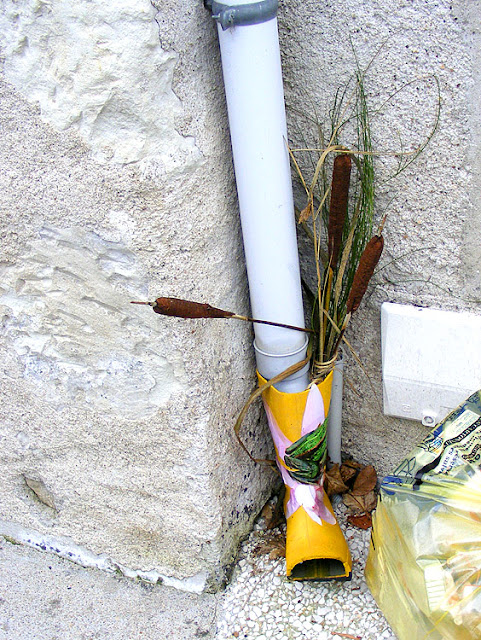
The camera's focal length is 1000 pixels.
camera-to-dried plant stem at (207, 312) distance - 1.50 meters
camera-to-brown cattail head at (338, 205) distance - 1.55 meters
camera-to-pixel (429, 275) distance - 1.70 meters
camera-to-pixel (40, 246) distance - 1.59 meters
